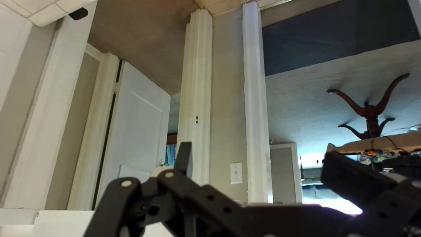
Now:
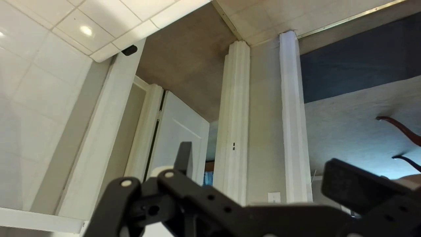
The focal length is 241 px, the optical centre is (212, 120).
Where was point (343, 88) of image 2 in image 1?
[300, 61]
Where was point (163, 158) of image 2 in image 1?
[122, 133]
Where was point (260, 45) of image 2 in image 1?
[222, 15]
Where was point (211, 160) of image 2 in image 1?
[174, 132]
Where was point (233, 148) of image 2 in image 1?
[196, 122]
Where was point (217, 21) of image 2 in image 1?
out of view
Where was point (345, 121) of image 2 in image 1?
[300, 94]
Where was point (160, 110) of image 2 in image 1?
[116, 82]
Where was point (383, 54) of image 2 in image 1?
[337, 30]
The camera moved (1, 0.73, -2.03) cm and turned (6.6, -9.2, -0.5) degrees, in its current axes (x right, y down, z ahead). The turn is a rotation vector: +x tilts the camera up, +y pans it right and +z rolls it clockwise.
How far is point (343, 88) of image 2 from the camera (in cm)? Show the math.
Same point in image 1: (300, 61)
Lens distortion: small
Without the rotation = (300, 61) rotated by (-6.6, 9.2, 0.5) degrees = (345, 87)
Shift in x = 345 - 343 = 2 px, too small to triangulate
Estimated depth ≈ 227.1 cm
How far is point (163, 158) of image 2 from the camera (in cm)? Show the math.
Same point in image 1: (122, 133)
Lens distortion: small
Without the rotation = (122, 133) rotated by (-6.6, 9.2, 0.5) degrees = (163, 159)
Shift in y = 159 - 158 = 1 px, too small to triangulate
Estimated depth ≈ 232.3 cm
